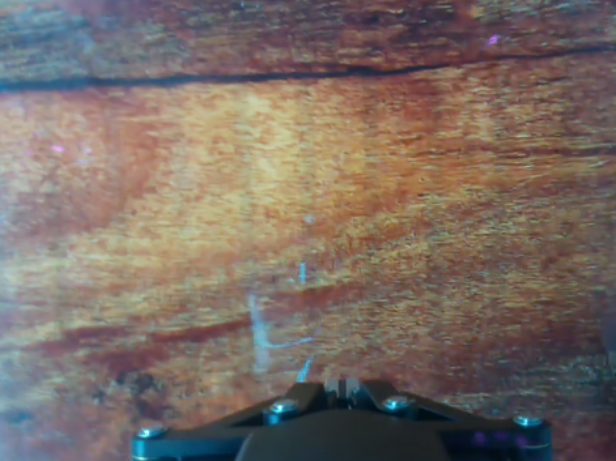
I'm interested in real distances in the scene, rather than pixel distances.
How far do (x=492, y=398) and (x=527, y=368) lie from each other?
3.0 centimetres

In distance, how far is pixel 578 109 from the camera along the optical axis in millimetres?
345

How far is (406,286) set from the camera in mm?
370

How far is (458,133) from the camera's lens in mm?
353

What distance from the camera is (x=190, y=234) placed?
37.6cm

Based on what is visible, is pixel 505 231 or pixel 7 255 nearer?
pixel 505 231

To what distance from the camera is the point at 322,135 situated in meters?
0.36

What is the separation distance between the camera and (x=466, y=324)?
1.214ft

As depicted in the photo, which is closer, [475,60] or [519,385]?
[475,60]

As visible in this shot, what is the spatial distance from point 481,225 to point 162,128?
20.5 cm

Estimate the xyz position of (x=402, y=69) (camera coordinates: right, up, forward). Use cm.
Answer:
(5.6, 9.6, 35.0)

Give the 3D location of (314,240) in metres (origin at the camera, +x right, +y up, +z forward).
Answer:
(0.004, -0.007, 0.370)

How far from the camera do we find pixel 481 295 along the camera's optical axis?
0.37 metres

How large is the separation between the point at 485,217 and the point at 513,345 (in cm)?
8.5

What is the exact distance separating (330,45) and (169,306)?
191 millimetres

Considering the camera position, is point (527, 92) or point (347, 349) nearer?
point (527, 92)

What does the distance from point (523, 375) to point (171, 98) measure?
28.0 centimetres

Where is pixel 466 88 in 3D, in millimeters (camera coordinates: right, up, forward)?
(95, 86, 349)

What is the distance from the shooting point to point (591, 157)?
34.8 centimetres

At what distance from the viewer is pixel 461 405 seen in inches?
14.89

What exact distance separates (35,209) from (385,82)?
0.23 meters
